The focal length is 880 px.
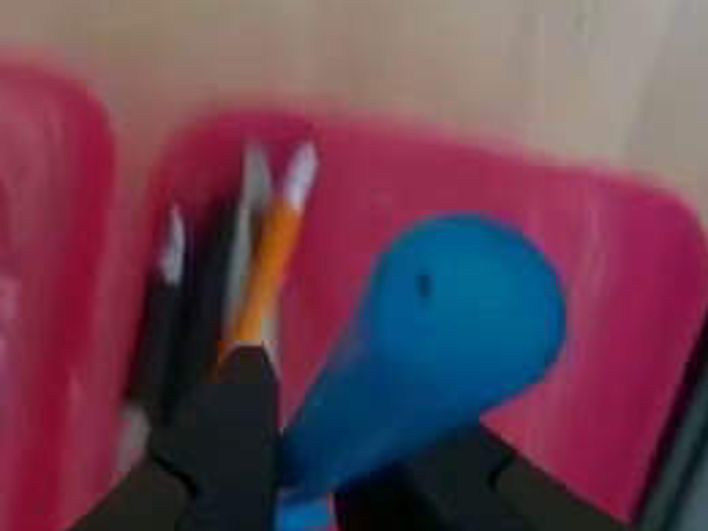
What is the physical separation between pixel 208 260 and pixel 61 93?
0.189 ft

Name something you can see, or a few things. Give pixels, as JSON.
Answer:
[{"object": "blue pen", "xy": [426, 336]}]

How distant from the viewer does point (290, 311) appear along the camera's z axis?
0.253 m

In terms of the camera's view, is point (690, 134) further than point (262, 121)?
Yes

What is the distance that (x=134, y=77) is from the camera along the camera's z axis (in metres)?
0.218

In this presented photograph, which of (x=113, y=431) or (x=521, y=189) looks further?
(x=521, y=189)

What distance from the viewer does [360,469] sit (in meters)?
0.076

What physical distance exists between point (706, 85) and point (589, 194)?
4.8 centimetres

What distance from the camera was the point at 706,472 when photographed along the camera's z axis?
334 millimetres

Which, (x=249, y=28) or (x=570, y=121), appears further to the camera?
(x=570, y=121)

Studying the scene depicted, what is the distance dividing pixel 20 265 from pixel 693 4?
0.207 meters

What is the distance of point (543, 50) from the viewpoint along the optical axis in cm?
26.2

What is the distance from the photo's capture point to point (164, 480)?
6.8 centimetres

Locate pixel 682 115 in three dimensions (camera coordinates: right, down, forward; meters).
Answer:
(0.096, -0.046, 0.288)

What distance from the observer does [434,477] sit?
0.072 metres

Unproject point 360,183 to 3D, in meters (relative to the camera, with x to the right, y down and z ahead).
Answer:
(0.001, -0.023, 0.252)

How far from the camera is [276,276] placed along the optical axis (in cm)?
23.2

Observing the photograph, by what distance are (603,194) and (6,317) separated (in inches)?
7.08
